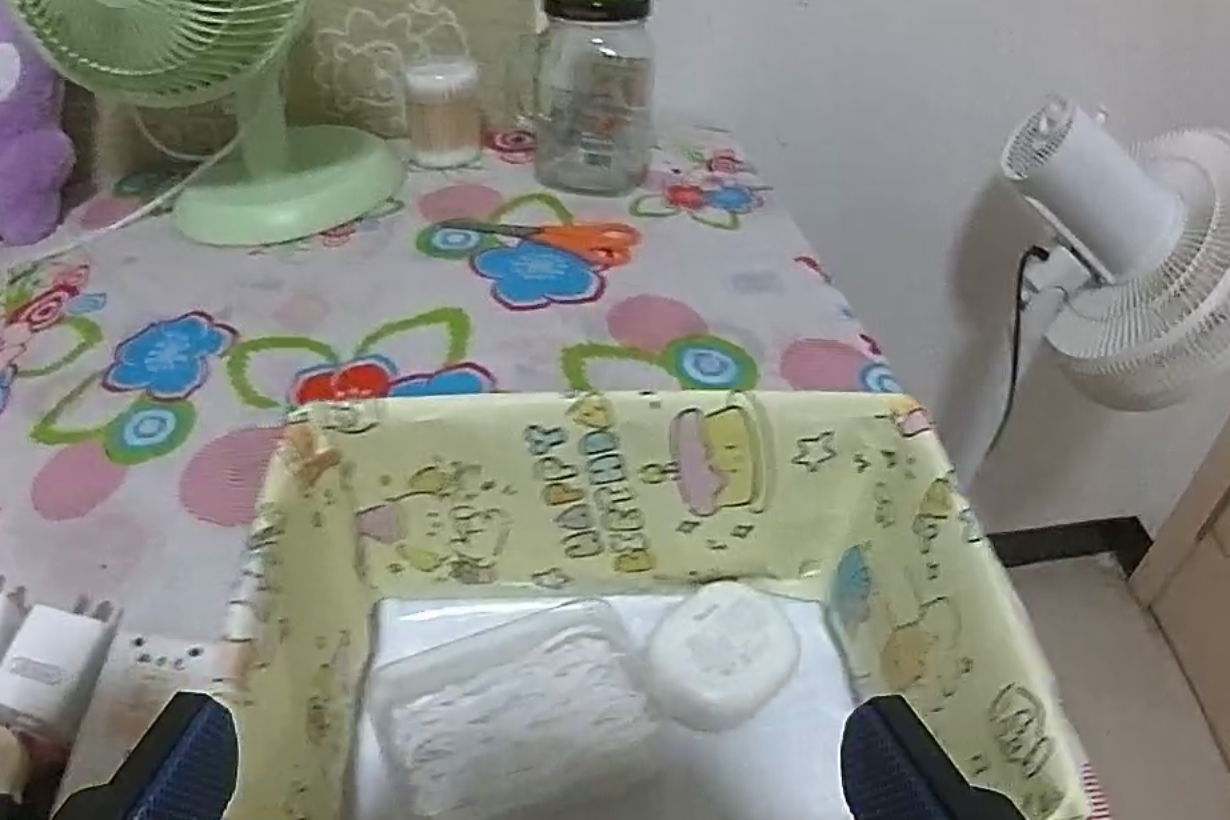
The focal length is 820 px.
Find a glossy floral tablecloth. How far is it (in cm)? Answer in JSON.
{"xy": [224, 395], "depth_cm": 40.1}
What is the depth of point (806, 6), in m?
0.584
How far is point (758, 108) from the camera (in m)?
0.651
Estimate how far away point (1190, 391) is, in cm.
51.6
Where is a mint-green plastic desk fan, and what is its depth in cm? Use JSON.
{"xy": [184, 8], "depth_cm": 36.4}
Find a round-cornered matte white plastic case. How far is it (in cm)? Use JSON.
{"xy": [725, 655], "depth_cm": 25.7}
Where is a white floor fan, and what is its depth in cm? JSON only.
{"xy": [1143, 262], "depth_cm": 54.2}
